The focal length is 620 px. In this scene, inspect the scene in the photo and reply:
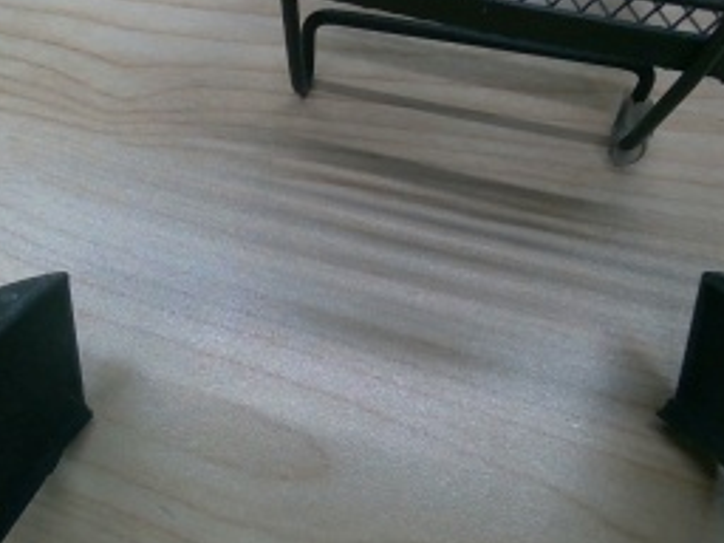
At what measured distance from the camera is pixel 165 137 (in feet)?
0.382

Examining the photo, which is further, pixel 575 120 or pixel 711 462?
pixel 575 120

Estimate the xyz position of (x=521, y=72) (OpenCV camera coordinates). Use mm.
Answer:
(33, -41, 127)

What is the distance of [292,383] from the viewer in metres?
0.097

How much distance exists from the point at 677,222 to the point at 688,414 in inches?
1.44

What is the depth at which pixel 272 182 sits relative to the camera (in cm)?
11.3

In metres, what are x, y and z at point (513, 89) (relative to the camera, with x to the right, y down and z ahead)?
(0.030, -0.037, 0.125)

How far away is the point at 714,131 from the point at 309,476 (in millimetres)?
101

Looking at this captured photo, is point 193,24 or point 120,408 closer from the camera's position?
point 120,408

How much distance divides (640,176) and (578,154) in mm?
12

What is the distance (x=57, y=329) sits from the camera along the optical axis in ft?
0.246

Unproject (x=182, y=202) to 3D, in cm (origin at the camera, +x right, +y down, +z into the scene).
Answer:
(-3.3, -1.3, 11.0)

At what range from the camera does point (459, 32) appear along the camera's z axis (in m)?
0.107

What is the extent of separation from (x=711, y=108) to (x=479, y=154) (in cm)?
4.9

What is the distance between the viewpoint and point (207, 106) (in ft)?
0.394

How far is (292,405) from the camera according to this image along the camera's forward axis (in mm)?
96

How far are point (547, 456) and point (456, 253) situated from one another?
0.036m

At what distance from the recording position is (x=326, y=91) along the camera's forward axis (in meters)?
0.123

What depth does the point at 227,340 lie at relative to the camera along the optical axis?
0.100 m
